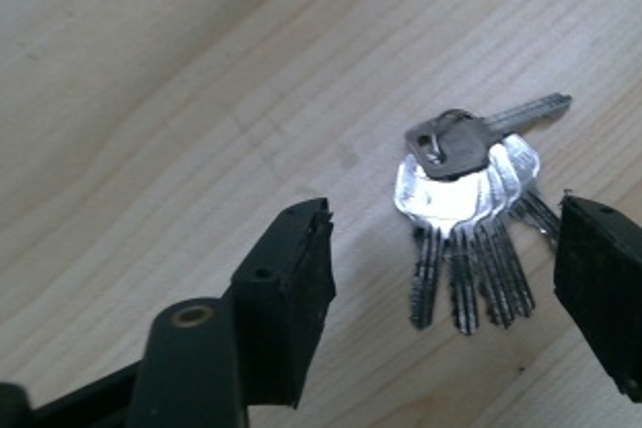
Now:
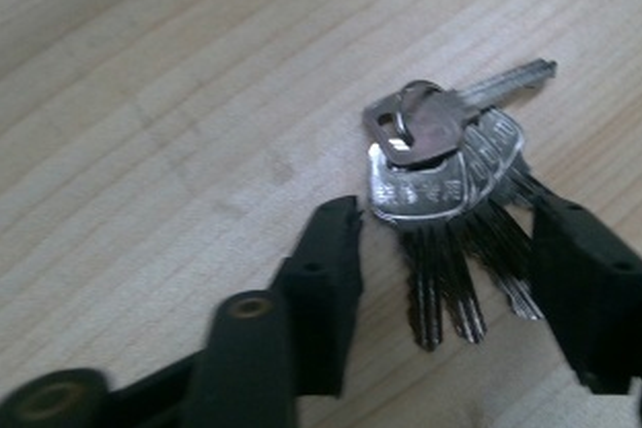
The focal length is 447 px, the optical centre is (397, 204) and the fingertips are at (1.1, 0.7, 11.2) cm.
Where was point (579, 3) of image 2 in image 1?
out of view
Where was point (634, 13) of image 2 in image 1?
[640, 2]
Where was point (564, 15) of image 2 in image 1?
[576, 11]
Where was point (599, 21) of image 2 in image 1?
[608, 13]
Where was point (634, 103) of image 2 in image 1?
out of view
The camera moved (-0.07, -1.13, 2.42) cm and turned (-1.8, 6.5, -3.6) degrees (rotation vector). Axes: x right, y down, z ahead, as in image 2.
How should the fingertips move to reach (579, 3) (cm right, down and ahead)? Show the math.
In image 1: out of view, so can't triangulate
Estimated depth ≈ 12.0 cm
Right of the camera = (x - centre x) × depth / focal length = (579 - 397) × 12.0 / 447 = 4.9 cm
Down from the camera = (y - centre y) × depth / focal length = (3 - 204) × 12.0 / 447 = -5.4 cm
Offset = (right, down, depth) - fingertips = (4.9, -5.4, 12.0) - (1.1, 0.7, 11.2) = (3.8, -6.1, 0.8) cm
Between the fingers? no
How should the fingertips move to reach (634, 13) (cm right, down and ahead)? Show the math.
In image 1: (640, 2)
Lens distortion: small
With the camera's turn undone = (640, 2) rotated by (1.8, -6.5, 3.6) degrees = (593, 10)
Shift in x = 593 - 634 = -41 px
Pixels from centre = 593 - 397 = 196 px
Depth = (focal length × move right - pixels from centre × move ahead) / shift = (447 × (-0.07) - 196 × 2.42) / (-41) = (-31.29 - 474.32) / (-41) = -505.61 / (-41) = 12.3 cm
Right of the camera = (x - centre x) × depth / focal length = (634 - 397) × 12.3 / 447 = 6.5 cm
Down from the camera = (y - centre y) × depth / focal length = (13 - 204) × 12.3 / 447 = -5.3 cm
Offset = (right, down, depth) - fingertips = (6.5, -5.3, 12.3) - (1.1, 0.7, 11.2) = (5.4, -6.0, 1.1) cm
Between the fingers? no
